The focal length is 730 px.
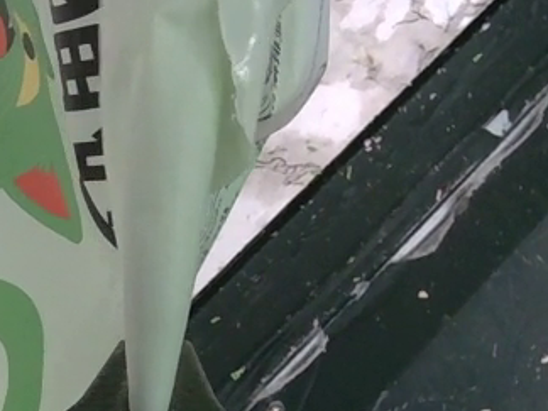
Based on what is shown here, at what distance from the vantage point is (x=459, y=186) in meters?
0.427

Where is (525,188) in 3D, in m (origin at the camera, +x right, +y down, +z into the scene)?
(0.146, -0.009, 0.451)

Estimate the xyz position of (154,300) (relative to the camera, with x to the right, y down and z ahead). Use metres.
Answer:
(-0.015, 0.012, 0.093)

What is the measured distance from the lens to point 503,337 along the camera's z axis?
18.42 inches

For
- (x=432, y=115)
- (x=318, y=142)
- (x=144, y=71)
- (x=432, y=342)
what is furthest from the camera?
(x=432, y=342)

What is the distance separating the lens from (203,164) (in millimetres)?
89

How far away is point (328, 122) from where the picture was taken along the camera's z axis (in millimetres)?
380

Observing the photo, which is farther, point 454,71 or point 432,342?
point 432,342

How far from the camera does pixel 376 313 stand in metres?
0.415

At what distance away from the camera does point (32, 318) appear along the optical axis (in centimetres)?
16.6

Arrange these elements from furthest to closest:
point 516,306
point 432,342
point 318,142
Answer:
point 516,306, point 432,342, point 318,142

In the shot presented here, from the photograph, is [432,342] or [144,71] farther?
[432,342]

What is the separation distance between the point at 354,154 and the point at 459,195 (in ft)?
0.243

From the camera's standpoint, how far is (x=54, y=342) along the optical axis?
15.9 centimetres

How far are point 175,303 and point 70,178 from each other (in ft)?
0.250

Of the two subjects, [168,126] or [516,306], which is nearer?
[168,126]

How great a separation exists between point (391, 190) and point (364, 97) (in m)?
0.054

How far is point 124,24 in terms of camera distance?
8.7 cm

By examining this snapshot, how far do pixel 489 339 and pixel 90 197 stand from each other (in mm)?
363

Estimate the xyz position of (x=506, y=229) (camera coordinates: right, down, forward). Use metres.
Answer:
(0.136, 0.015, 0.451)

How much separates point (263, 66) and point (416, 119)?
329mm

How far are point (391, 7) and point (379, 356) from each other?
0.620 ft

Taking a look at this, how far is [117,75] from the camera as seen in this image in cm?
8.9
